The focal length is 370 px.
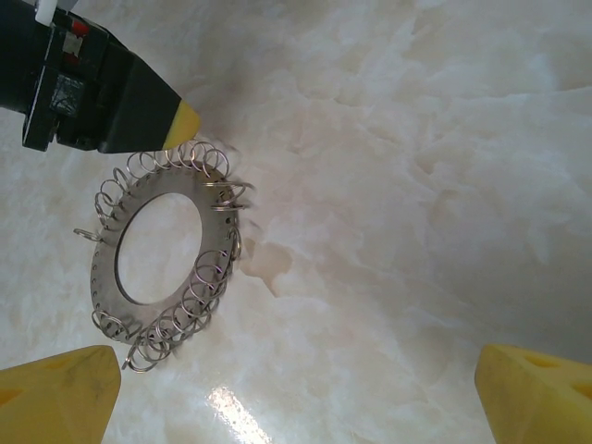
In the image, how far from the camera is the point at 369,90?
0.767ft

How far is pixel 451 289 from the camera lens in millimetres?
173

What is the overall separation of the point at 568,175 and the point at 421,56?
0.364ft

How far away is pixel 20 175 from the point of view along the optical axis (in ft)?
1.33

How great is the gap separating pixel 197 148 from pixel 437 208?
189 mm

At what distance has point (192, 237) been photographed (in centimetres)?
25.8

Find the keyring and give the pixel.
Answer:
[222, 236]

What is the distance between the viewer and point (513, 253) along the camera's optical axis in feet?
0.55

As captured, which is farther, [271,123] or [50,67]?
[271,123]

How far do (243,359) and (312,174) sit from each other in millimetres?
119

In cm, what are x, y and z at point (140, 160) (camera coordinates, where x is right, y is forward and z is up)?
(-13.5, 31.3, 5.6)

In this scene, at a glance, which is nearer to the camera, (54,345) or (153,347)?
(153,347)

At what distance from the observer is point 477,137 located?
0.631 ft

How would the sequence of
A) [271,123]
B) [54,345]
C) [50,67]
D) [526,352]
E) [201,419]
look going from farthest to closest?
[54,345] → [271,123] → [201,419] → [50,67] → [526,352]

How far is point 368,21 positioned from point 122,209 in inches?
9.45

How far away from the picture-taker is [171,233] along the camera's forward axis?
0.27 meters

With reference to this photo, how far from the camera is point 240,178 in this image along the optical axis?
0.842 ft

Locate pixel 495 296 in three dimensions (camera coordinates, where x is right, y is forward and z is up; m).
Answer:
(0.091, 0.164, -0.032)
